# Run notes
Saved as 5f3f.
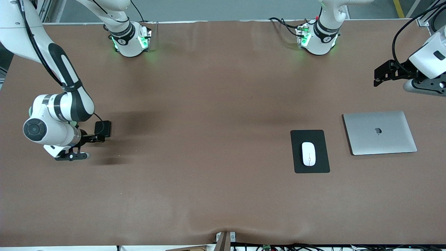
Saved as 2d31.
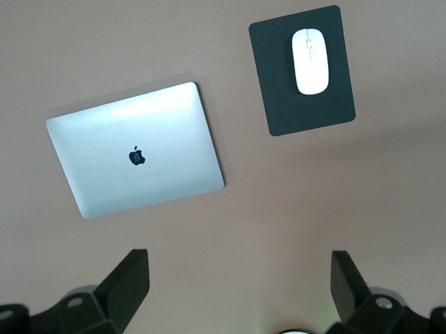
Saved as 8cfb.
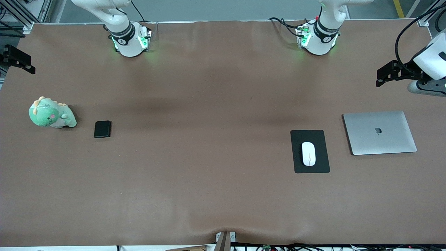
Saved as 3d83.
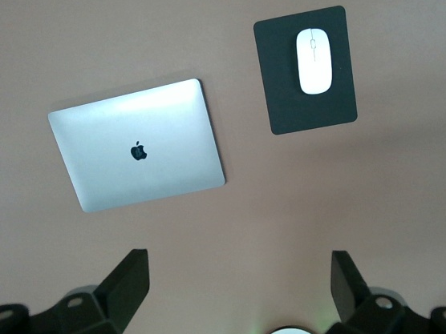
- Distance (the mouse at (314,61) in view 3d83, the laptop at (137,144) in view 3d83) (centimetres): 36.7
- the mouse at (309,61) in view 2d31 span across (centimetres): 6.0
